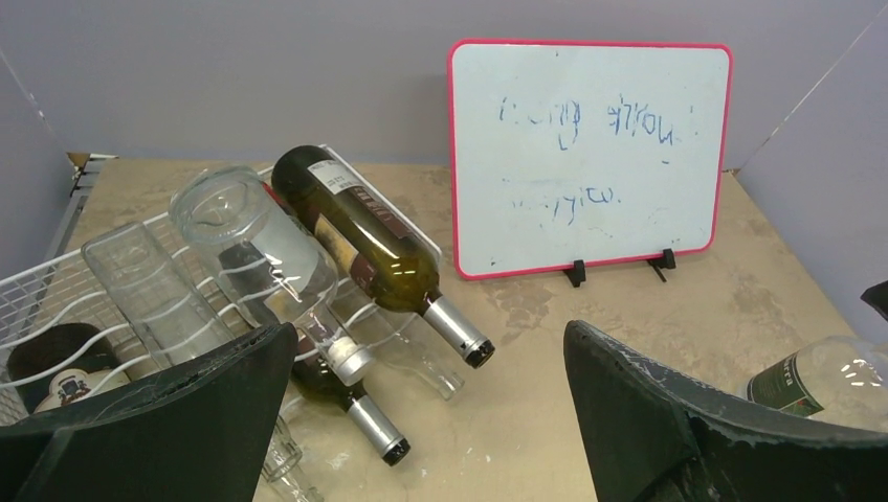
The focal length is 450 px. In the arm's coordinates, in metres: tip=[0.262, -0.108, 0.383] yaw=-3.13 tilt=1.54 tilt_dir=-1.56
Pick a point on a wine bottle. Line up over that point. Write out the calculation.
Wine bottle: pixel (322, 387)
Going straight down, the gripper lands: below the picture
Error right in the picture: about -0.065 m
Error up in the picture: about 0.110 m
Picture right, in the arm's axes = (cos(yaw), sin(yaw)) = (cos(-3.13), sin(-3.13)) = (-1.000, -0.012)
Picture up, in the arm's axes = (-sin(yaw), cos(yaw)) = (0.012, -1.000)
Move = error right * picture right + error up * picture up = -0.065 * (-1.000, -0.012) + 0.110 * (0.012, -1.000) = (0.066, -0.109) m
Goal = tip + move = (0.262, -0.108) + (0.066, -0.109) = (0.328, -0.217) m
Length of the move = sqrt(0.066^2 + (-0.109)^2) = 0.127 m
Lined up to begin with (within 0.02 m)? 0.127 >= 0.02, so no
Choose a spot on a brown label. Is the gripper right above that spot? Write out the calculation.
Brown label: pixel (386, 217)
Going straight down, the gripper lands: below the picture
Error right in the picture: about -0.021 m
Error up in the picture: about 0.234 m
Picture right, in the arm's axes = (cos(yaw), sin(yaw)) = (cos(-3.13), sin(-3.13)) = (-1.000, -0.012)
Picture up, in the arm's axes = (-sin(yaw), cos(yaw)) = (0.012, -1.000)
Move = error right * picture right + error up * picture up = -0.021 * (-1.000, -0.012) + 0.234 * (0.012, -1.000) = (0.024, -0.234) m
Goal = tip + move = (0.262, -0.108) + (0.024, -0.234) = (0.286, -0.342) m
Length of the move = sqrt(0.024^2 + (-0.234)^2) = 0.235 m
Lined up (within 0.02 m)? 0.235 >= 0.02, so no
